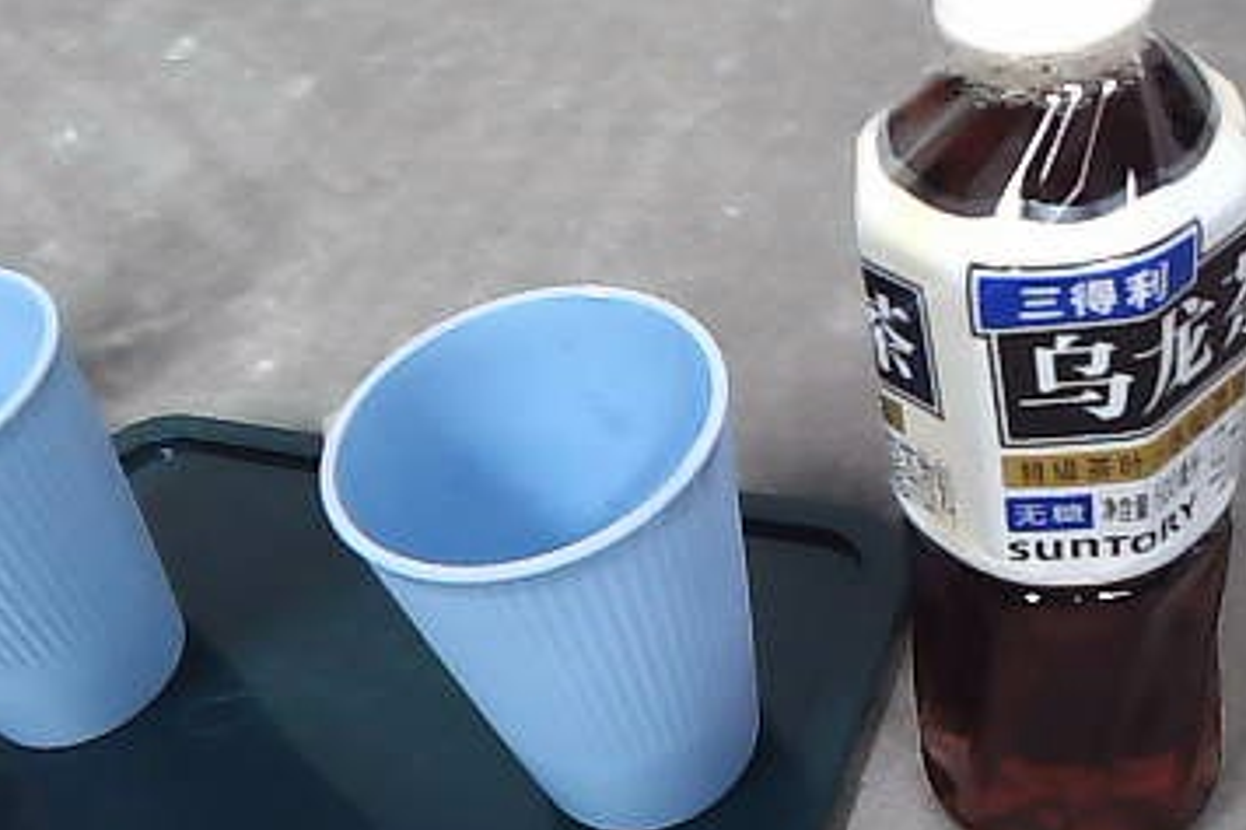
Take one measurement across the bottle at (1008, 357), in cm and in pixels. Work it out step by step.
Real span: about 5.7 cm
Endpoints: (876, 357), (1244, 357)
Apparent span = 1244 - 876 = 368 px
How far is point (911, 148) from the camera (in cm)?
23.3
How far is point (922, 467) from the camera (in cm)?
26.5
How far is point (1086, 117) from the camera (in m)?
0.219
